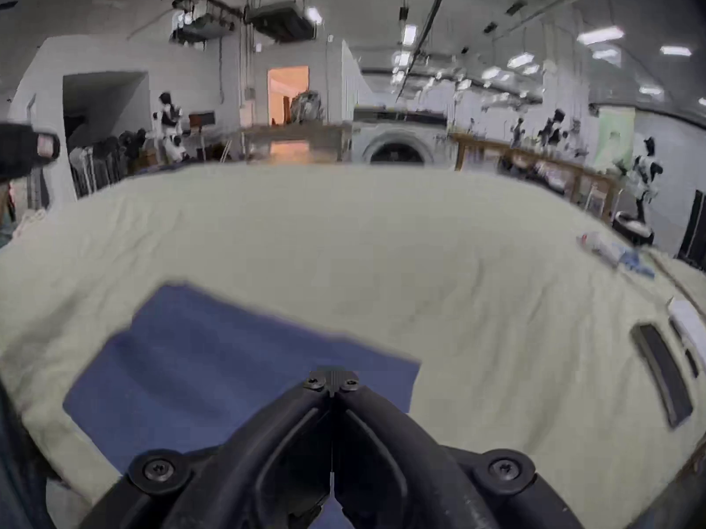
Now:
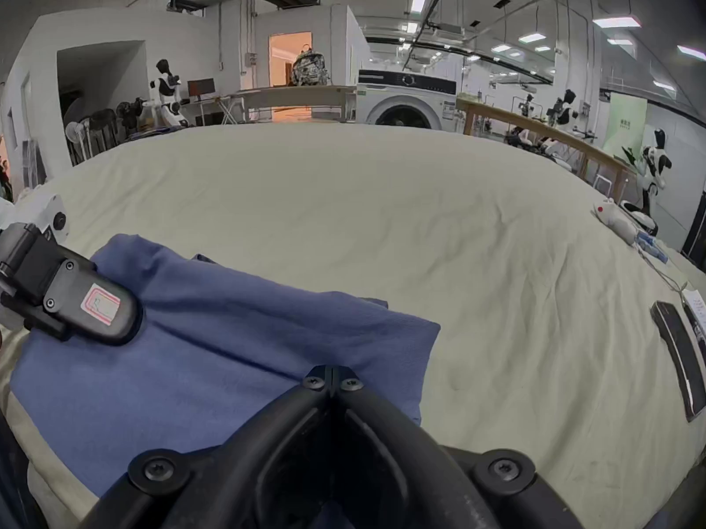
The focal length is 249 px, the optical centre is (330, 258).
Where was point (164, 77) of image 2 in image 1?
[166, 109]
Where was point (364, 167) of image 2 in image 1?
[360, 216]
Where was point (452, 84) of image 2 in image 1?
[443, 118]
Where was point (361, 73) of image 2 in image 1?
[356, 110]
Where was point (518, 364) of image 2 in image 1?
[487, 392]
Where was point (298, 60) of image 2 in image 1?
[296, 99]
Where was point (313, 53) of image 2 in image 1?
[310, 92]
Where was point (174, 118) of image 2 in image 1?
[175, 151]
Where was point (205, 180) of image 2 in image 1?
[215, 229]
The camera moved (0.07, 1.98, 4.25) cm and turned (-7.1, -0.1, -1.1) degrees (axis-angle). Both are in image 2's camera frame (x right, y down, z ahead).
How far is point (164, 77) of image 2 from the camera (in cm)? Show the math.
Match in image 1: (166, 109)
Lens distortion: too large to triangulate
Depth by eye ≈ 246.0 cm
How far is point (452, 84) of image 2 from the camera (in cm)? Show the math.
Match in image 1: (443, 118)
Lens distortion: too large to triangulate
Depth by eye ≈ 109.5 cm
